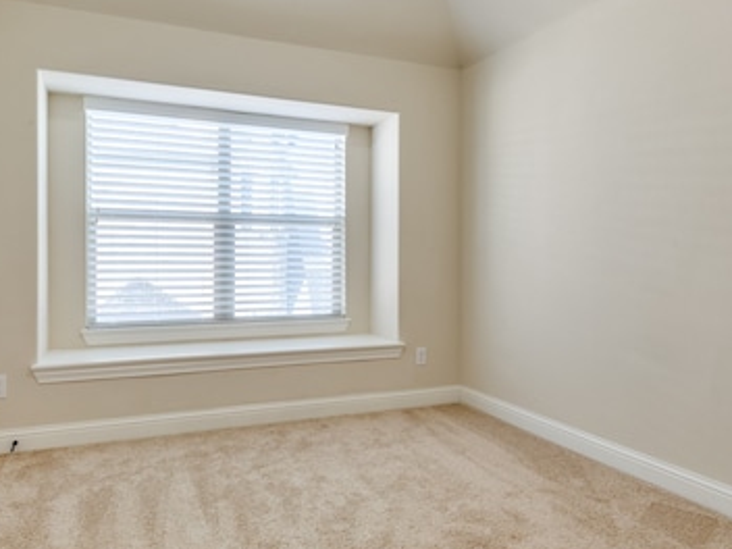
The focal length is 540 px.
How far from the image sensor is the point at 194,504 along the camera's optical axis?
225 centimetres

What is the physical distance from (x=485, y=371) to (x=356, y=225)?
1359mm

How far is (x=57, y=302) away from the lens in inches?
124

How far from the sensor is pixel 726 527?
7.25ft

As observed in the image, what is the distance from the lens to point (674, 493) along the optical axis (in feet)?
8.16

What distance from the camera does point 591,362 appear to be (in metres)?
2.91

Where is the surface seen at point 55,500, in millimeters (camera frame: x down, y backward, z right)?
(947, -2241, -1314)

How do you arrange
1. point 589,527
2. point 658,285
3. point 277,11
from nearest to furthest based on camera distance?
point 589,527
point 658,285
point 277,11

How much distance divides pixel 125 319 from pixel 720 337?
3140 millimetres

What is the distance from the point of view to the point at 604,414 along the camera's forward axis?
2.84m

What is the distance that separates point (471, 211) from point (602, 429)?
1.60 m

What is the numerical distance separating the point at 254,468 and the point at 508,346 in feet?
5.67

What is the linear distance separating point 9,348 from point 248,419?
4.41 ft

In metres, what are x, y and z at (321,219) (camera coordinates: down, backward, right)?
(-0.40, -3.92, -0.34)

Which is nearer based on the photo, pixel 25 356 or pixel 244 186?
pixel 25 356

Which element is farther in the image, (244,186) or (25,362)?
(244,186)

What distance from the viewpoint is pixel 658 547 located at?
203 cm

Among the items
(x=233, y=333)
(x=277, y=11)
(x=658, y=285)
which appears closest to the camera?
(x=658, y=285)

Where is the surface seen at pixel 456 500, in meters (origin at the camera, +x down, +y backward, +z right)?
(0.96, -2.38, 0.38)

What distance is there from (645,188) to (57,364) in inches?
121

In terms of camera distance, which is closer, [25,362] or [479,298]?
[25,362]

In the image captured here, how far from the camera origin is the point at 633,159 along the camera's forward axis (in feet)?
8.71

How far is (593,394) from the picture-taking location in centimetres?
290
